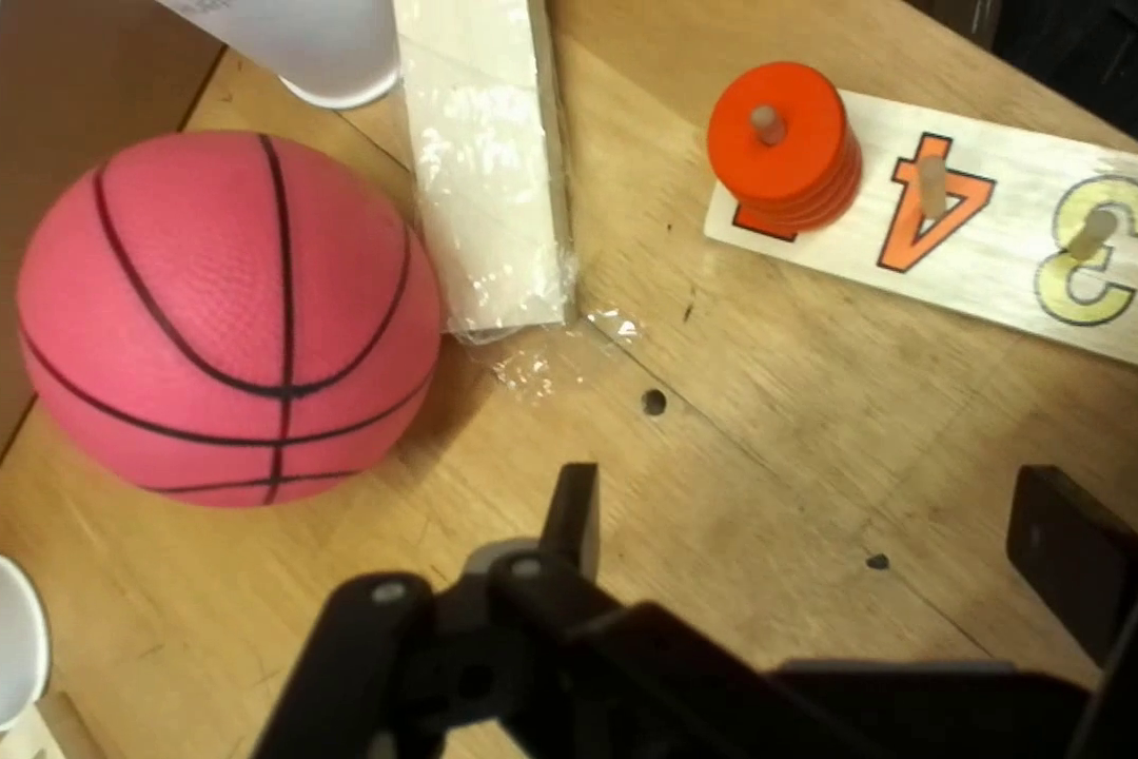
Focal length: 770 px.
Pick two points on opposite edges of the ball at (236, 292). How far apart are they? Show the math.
Actual size: about 10.8 cm
Endpoints: (168, 498), (287, 141)
Size in the image = sqrt((287 - 168)^2 + (498 - 141)^2) = 376 px
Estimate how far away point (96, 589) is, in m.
0.365
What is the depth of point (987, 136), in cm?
22.0
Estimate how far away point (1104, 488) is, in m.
0.222
